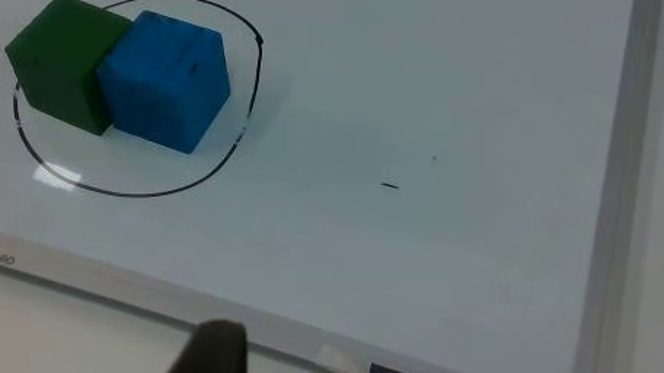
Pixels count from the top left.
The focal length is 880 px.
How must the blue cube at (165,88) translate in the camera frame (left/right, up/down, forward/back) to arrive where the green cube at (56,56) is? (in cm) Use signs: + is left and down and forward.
[+6.1, -1.8, +1.9]
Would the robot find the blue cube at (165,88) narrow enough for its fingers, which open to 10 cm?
yes
